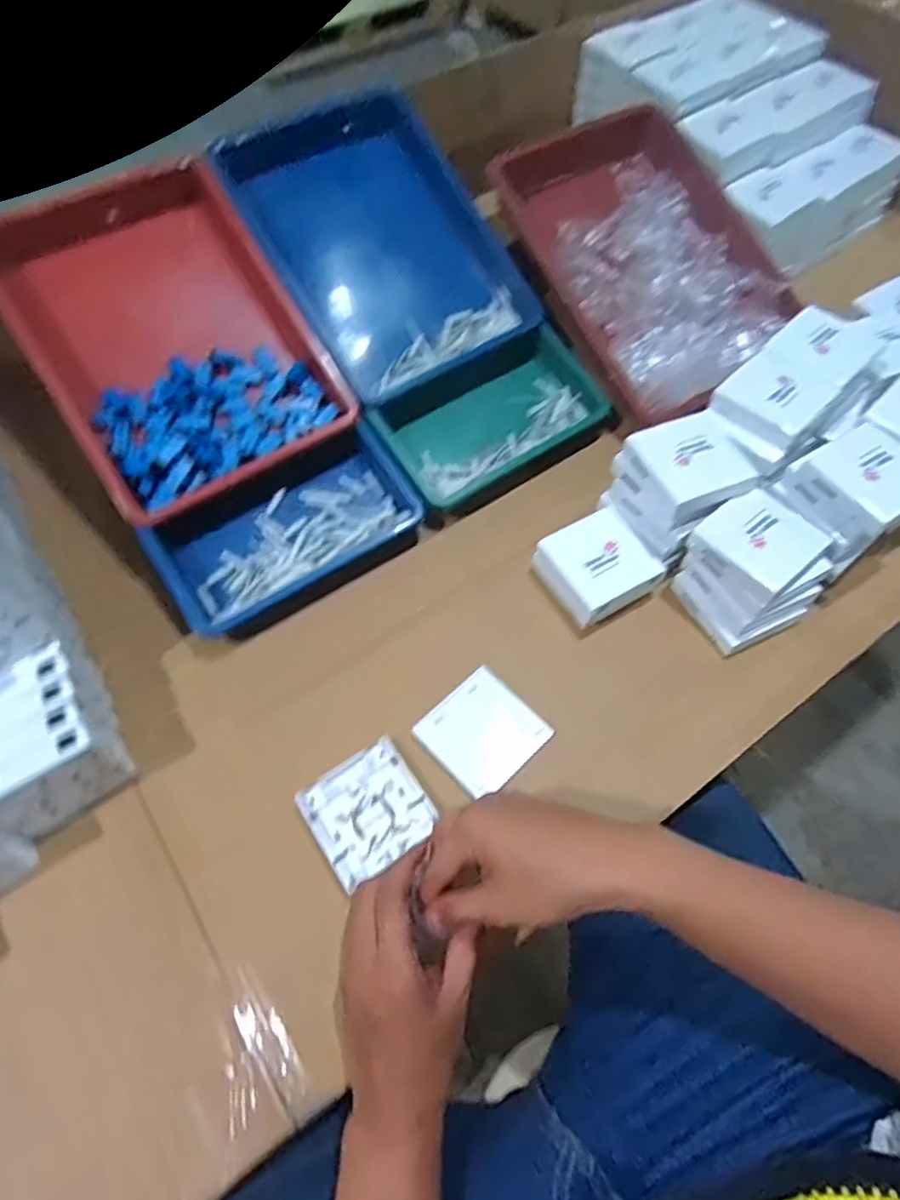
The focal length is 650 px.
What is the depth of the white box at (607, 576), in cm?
61.0
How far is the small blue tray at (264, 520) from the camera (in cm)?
63.2
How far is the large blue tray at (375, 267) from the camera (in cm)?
69.5
